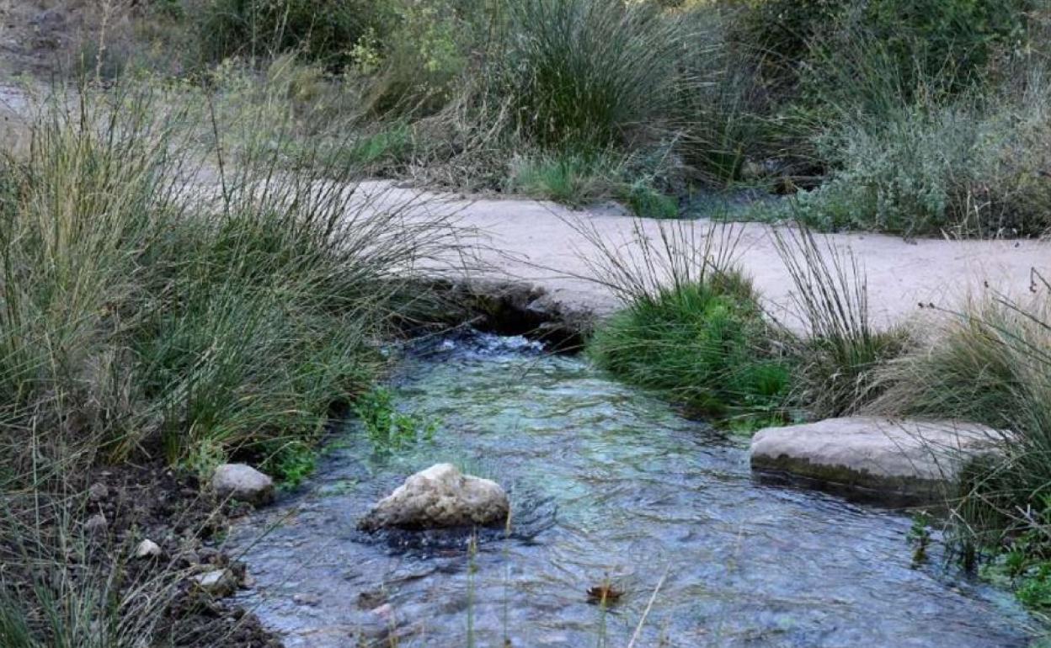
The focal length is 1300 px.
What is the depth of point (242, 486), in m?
4.520
